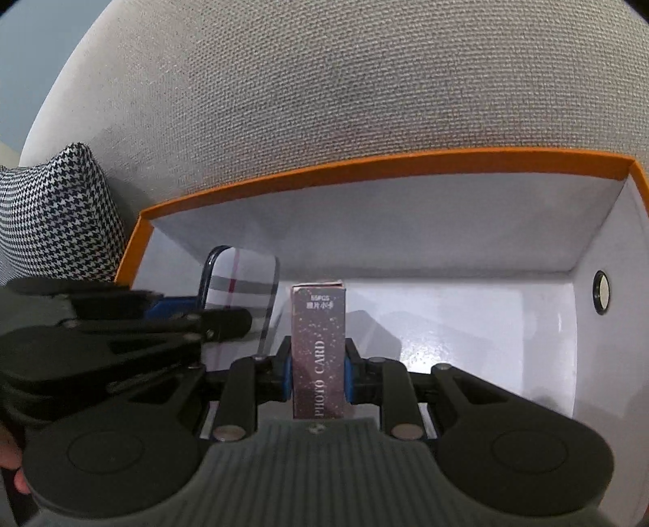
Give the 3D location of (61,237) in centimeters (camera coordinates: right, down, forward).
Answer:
(-21.7, -3.9, 18.4)

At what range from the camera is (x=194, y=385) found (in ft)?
0.246

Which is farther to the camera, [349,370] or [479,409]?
[349,370]

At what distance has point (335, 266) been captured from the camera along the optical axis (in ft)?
0.713

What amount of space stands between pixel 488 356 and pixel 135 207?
0.986 ft

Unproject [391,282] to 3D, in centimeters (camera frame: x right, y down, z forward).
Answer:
(5.3, -0.1, 21.2)

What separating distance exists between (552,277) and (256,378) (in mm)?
190

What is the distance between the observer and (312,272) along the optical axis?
0.753 feet

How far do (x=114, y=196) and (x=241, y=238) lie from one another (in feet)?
0.461

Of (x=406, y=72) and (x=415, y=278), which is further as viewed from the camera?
(x=415, y=278)

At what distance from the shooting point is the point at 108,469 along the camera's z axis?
4.0cm

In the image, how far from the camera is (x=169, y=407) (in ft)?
0.208

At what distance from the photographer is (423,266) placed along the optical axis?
189mm

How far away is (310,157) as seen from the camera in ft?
0.505

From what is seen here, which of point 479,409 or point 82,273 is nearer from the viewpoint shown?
point 479,409

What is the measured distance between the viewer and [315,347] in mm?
109

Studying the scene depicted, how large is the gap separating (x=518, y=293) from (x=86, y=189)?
0.327m
